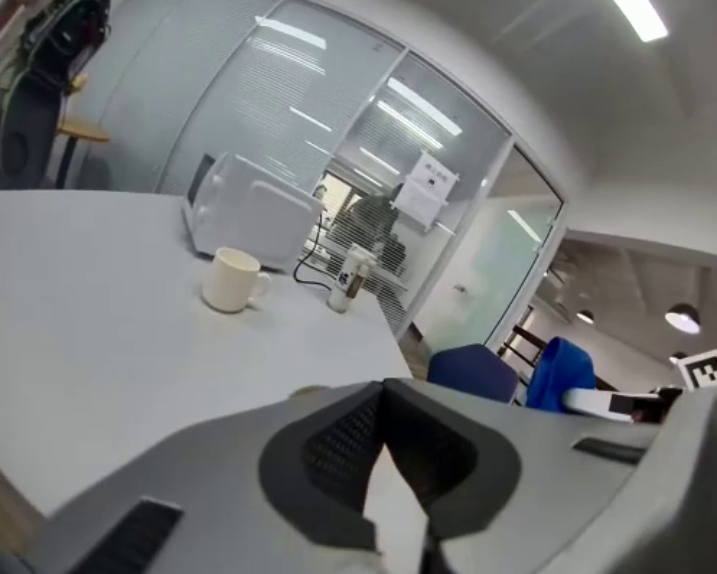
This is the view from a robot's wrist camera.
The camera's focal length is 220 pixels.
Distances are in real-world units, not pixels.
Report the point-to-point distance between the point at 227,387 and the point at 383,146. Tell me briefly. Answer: Roughly 150.5 centimetres.
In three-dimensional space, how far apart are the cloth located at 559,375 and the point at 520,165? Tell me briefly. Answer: roughly 217.5 centimetres
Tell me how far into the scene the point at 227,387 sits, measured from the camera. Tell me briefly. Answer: Its depth is about 23.7 centimetres.
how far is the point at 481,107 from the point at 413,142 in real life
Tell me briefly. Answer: I'd say 69.2 centimetres.
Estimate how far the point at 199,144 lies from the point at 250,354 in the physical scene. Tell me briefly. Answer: It comes to 156.7 centimetres.
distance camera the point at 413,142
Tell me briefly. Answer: I'd say 127.2 centimetres.
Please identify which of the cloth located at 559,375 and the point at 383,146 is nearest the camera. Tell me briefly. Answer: The cloth located at 559,375 is in front.
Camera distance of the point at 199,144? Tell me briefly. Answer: Maybe 110.1 centimetres.
